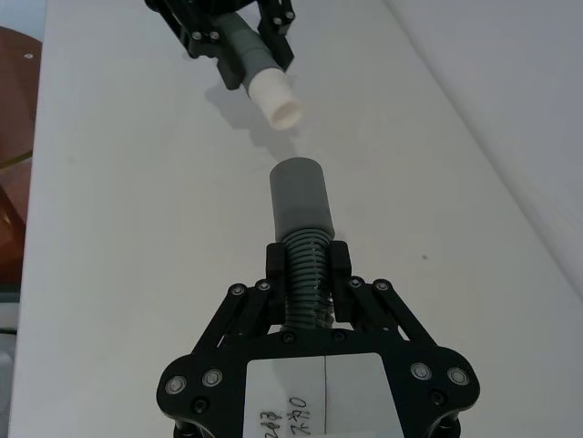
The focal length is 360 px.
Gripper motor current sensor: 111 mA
<question>What's the depth of the spot at x=298, y=369 in this frame in meters? No need to be exact.</question>
<answer>Around 0.10 meters</answer>
<question>camera to the sleeve near x=300, y=194 longer than camera to the spot at x=512, y=261?</question>
<answer>No</answer>
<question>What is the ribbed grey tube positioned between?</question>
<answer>The ribbed grey tube is between the black fingers of the nearer gripper.</answer>
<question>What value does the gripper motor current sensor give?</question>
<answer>111 mA</answer>
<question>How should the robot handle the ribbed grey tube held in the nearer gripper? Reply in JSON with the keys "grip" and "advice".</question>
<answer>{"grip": "gentle but firm", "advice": "Hold it steady without crushing it, and keep its open end lined up with the other part."}</answer>
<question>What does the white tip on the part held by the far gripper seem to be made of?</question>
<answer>Plastic</answer>
